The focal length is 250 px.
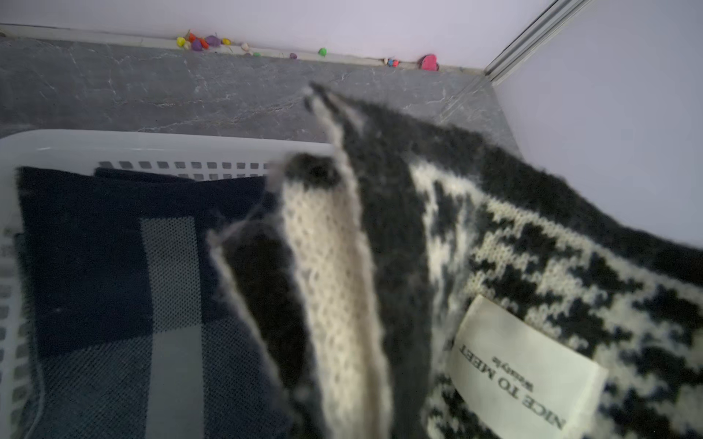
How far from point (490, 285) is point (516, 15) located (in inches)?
24.16

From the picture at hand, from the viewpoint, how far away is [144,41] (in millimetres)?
292

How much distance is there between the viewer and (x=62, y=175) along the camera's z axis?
14.6 centimetres

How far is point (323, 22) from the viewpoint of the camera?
1.205ft

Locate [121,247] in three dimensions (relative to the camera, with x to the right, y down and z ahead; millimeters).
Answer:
(-153, 19, 162)

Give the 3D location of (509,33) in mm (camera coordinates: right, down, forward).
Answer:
(338, -369, 528)

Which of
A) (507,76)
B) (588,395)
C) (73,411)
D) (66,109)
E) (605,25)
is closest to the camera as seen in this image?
(588,395)

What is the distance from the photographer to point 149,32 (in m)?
0.302

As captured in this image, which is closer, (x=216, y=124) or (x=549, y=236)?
(x=549, y=236)

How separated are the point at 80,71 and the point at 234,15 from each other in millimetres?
177

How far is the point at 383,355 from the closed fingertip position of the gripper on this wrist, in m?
0.048

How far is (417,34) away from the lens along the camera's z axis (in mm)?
446

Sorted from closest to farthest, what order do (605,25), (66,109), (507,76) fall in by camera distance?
(66,109) → (605,25) → (507,76)

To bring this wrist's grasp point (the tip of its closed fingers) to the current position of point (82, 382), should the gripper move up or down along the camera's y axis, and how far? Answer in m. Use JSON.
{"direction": "down", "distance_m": 0.040}

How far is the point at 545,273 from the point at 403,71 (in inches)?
18.49

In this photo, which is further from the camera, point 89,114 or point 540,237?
point 89,114

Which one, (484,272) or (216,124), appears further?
(216,124)

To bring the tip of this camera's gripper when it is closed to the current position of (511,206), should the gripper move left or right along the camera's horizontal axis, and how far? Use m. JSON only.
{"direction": "right", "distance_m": 0.063}

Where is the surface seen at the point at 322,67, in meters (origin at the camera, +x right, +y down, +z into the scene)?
(-0.047, -0.218, 0.385)

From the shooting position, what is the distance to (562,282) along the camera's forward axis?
0.093 m

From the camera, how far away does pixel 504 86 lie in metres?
0.596

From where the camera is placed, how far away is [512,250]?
98 millimetres

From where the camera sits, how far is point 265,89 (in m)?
0.334

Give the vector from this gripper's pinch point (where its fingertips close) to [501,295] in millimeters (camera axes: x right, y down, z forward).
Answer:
(59, -21, 3)

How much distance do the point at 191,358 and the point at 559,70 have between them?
74.0 cm

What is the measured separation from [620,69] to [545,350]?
610 mm

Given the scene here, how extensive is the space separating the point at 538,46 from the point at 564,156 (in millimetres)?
229
